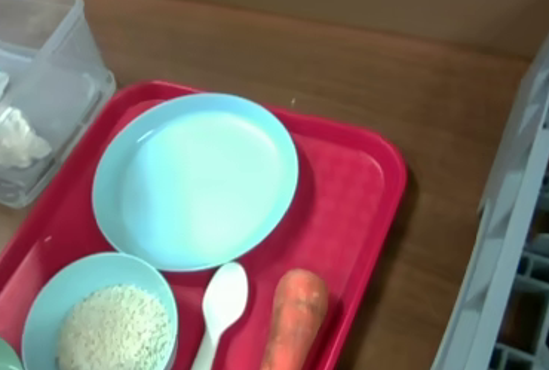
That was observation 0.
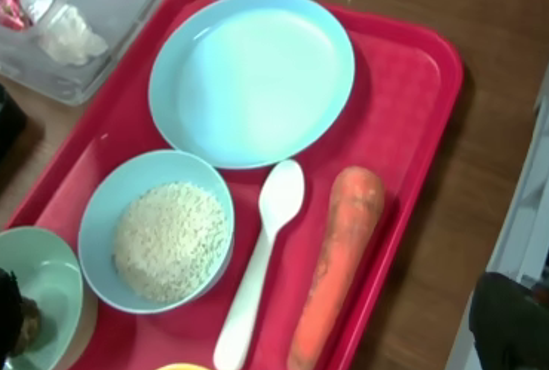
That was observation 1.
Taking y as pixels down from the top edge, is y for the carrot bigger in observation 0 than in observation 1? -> Yes
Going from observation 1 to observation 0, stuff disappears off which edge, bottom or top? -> Bottom
